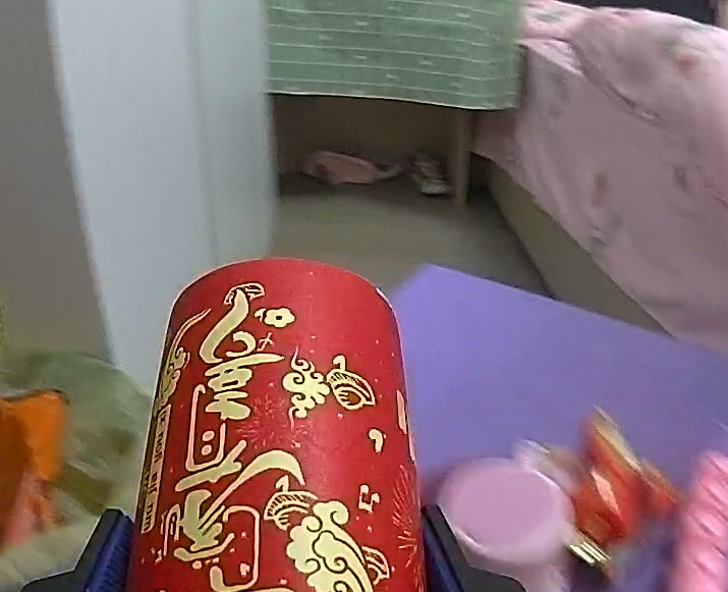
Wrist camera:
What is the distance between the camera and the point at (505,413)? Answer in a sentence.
Along the camera's viewing axis, the point at (505,413) is 0.38 m out.

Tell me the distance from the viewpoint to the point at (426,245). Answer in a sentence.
The distance from the camera to the point at (426,245) comes out to 1.73 m.

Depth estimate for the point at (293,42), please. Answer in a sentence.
The camera sees the point at (293,42) at a depth of 1.64 m.

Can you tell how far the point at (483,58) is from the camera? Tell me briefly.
The depth at the point at (483,58) is 1.60 m.

